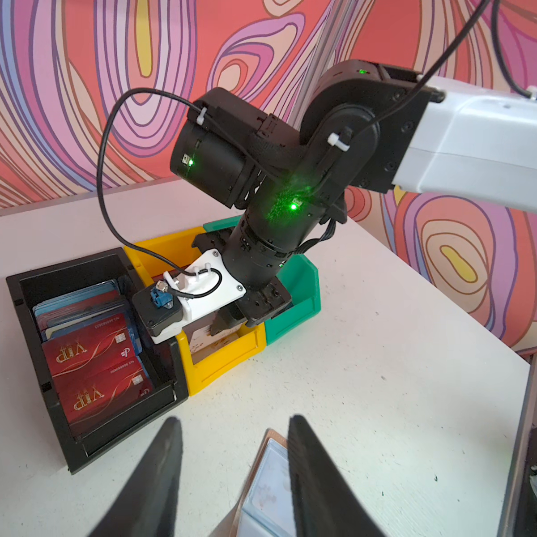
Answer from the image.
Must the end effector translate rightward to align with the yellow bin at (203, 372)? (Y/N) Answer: N.
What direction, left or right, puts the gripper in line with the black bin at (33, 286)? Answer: Left.
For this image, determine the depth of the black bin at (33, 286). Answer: 0.327 m.
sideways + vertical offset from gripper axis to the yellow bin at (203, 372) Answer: 0.034 m left / 0.165 m down.
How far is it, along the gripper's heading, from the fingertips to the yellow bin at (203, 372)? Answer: 0.188 m.
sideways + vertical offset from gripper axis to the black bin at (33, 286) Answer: 0.218 m left / 0.079 m down.
